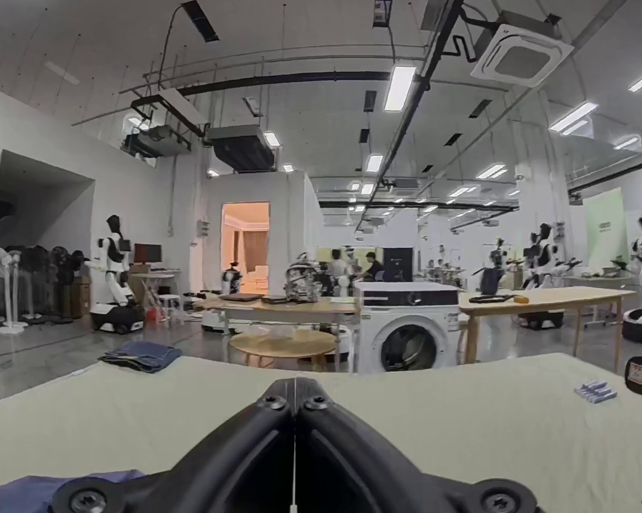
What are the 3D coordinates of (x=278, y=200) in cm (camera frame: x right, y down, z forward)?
(-98.7, -132.0, 688.4)

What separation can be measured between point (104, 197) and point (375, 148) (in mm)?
8396

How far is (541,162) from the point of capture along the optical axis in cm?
576.3

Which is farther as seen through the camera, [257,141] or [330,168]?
[330,168]

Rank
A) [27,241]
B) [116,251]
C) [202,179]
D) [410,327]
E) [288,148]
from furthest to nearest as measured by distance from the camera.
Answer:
[288,148], [202,179], [27,241], [116,251], [410,327]

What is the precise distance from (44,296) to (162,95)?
391.0 cm

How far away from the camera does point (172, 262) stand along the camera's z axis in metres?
6.073

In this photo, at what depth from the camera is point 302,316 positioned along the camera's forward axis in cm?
175.1

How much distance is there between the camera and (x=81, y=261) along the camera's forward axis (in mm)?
3474

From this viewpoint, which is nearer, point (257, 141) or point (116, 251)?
point (116, 251)

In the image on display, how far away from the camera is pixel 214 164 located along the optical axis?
23.214 ft

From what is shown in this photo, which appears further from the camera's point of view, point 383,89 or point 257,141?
point 383,89

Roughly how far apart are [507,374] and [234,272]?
349.9cm

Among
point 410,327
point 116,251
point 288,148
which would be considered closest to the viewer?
point 410,327

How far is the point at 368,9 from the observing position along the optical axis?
4074mm

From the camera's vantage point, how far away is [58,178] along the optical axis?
3.727m

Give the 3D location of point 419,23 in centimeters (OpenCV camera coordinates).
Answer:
(197.8, -435.1, 431.5)

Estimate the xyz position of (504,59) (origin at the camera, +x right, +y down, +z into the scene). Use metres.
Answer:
(2.251, -2.290, 2.605)

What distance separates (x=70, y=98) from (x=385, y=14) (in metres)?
8.067

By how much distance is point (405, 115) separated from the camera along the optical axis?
5.188 meters

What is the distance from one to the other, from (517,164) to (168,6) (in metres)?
8.429

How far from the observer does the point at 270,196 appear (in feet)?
22.617

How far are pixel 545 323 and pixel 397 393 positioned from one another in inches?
166.17
